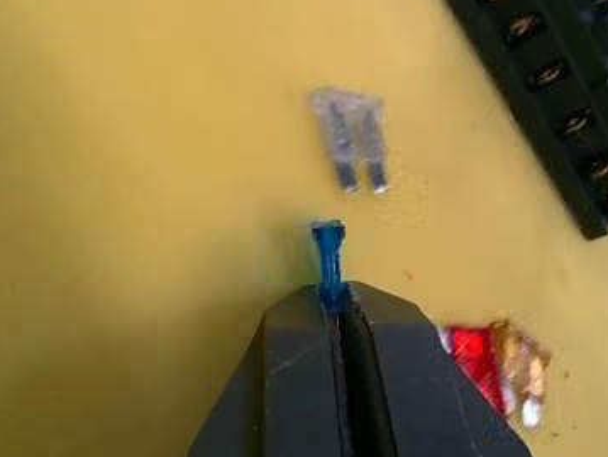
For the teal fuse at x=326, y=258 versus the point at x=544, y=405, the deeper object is the point at x=544, y=405.
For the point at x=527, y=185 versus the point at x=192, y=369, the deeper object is the point at x=527, y=185.
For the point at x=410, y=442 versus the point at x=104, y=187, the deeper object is the point at x=104, y=187.
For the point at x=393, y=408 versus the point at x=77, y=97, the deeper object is the point at x=77, y=97.
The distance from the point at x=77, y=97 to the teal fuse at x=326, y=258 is 0.043 m.
